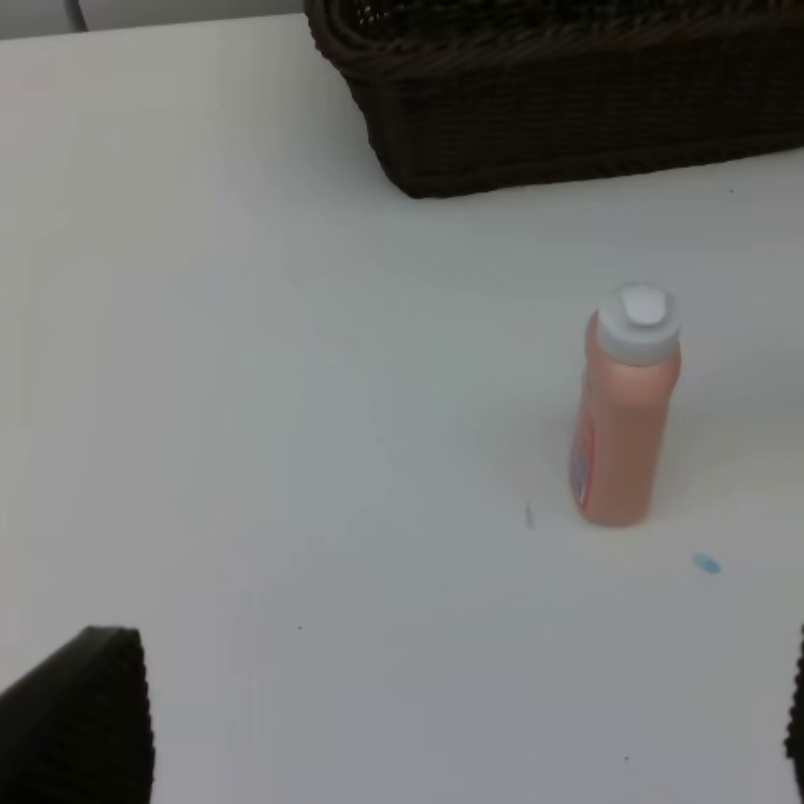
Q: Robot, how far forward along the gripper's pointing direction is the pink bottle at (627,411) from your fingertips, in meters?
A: 0.226
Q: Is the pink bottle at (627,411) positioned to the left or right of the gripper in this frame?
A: right
